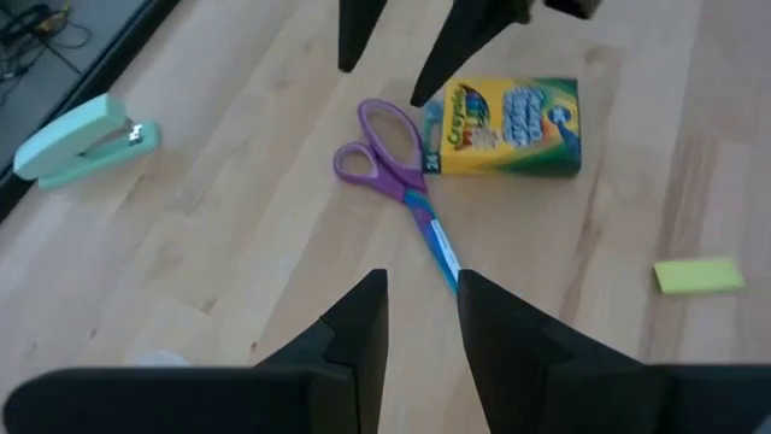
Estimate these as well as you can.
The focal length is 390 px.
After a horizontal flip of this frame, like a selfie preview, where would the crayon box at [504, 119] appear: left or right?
Left.

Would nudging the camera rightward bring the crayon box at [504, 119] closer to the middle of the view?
Yes.

